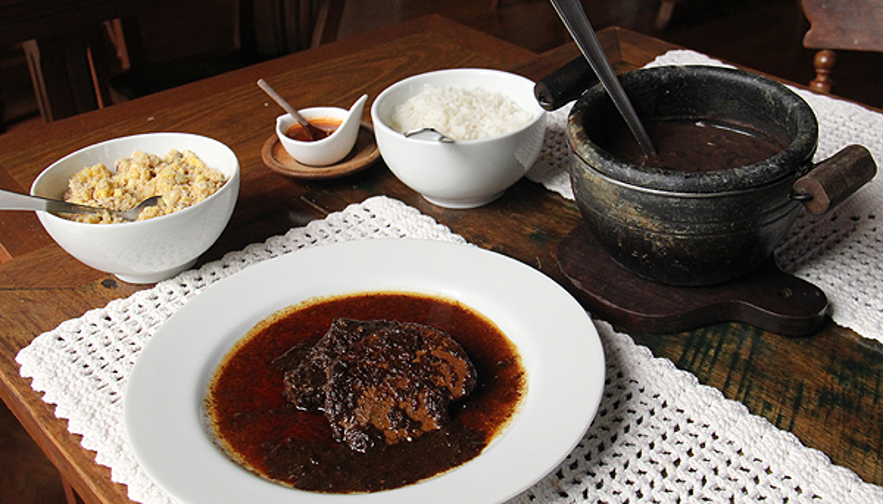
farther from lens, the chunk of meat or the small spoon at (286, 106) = the small spoon
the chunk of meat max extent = 0.12 m
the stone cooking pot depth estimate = 0.73 m
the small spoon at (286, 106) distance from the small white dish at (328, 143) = 0.07 m
